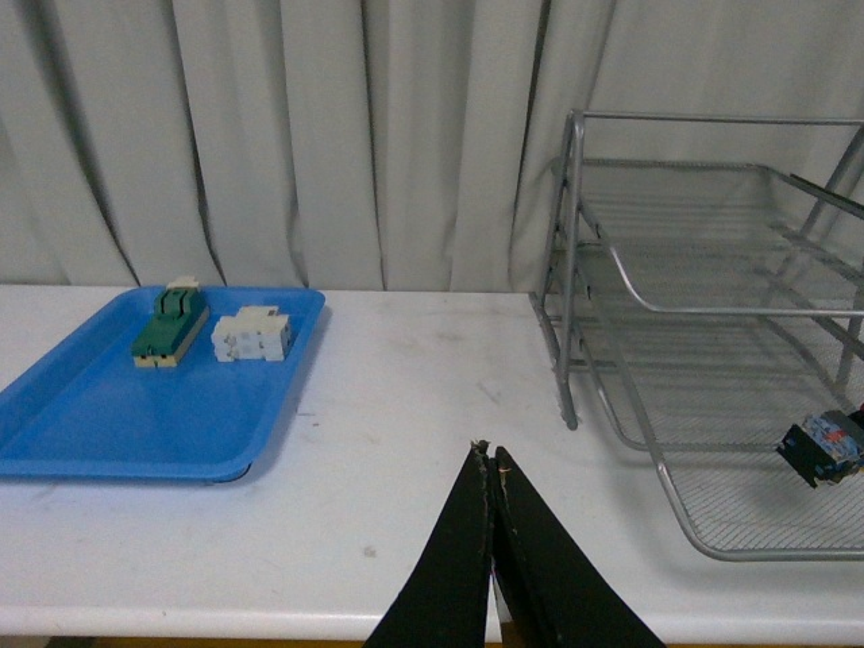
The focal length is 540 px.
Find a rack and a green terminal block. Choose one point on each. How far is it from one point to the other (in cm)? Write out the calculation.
Rack: at (748, 340), depth ~ 63.7 cm
Green terminal block: at (181, 311), depth ~ 60.8 cm
Gap across the image ~ 66.1 cm
Depth gap = 63.7 - 60.8 = 2.9 cm
Straight-line distance = sqrt(gap across the image**2 + depth gap**2) = sqrt(66.1**2 + 2.9**2) = 66.2 cm
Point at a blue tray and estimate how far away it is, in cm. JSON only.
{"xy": [85, 415], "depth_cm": 51.3}
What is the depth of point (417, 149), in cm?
62.1
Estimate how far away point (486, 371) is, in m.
0.582
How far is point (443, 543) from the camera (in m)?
0.073
